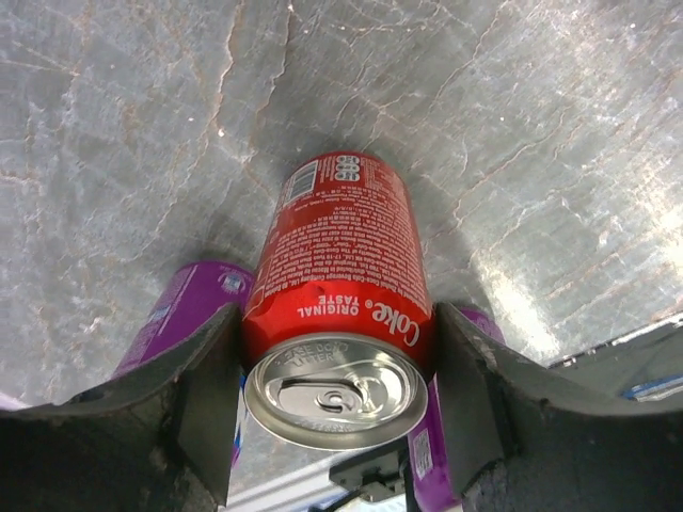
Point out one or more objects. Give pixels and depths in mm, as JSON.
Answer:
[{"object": "red cola can", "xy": [342, 245], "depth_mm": 128}]

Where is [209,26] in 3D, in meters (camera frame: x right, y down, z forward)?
(-0.056, -0.093, 0.168)

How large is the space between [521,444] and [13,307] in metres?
0.316

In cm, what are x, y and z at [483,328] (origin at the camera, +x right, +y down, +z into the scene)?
(7.9, 4.2, 24.2)

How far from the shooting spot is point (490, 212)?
217 mm

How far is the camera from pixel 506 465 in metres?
0.075

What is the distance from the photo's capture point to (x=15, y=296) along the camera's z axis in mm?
261

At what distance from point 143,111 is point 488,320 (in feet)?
0.715

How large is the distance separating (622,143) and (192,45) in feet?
0.650

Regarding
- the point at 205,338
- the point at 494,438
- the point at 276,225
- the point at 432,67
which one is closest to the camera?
the point at 494,438

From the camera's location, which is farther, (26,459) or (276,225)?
(276,225)

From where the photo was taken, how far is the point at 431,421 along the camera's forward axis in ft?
0.758

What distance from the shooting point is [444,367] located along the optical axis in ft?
0.402

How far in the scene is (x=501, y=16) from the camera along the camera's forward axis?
163 millimetres

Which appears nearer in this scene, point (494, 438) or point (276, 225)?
point (494, 438)

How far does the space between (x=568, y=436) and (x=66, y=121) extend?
0.229 metres

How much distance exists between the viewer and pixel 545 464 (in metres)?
0.061

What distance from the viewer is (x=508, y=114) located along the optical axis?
186 mm
